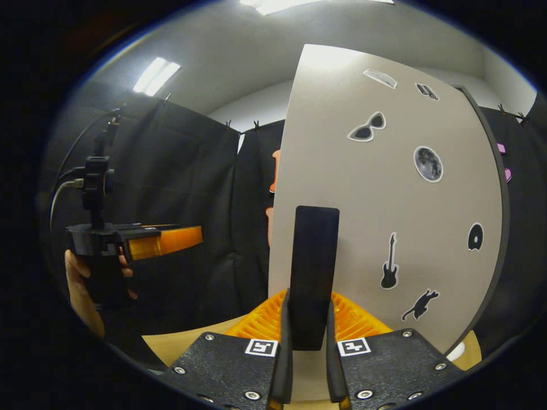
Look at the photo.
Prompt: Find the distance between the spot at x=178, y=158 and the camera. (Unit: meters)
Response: Its depth is about 1.016 m.

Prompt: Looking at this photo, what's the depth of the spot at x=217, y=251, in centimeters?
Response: That's 109.5 cm.

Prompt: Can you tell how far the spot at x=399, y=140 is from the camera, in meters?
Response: Somewhere near 0.125 m.

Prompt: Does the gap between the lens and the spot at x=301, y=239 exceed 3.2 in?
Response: Yes

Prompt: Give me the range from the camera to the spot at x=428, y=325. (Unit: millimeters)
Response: The camera is 93 mm from the spot at x=428, y=325.

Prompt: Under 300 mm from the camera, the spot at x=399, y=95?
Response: Yes

